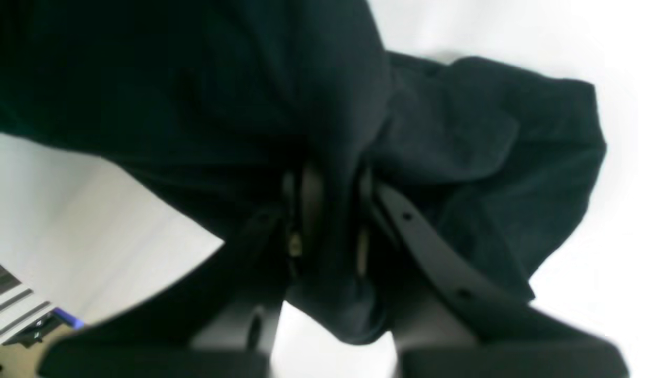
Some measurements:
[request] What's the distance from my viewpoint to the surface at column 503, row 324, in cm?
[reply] 5.0 cm
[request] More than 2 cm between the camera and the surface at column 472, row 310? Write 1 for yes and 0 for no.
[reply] 1
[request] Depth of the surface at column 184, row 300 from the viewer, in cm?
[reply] 5.4 cm
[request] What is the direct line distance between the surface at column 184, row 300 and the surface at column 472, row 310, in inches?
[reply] 2.1 in
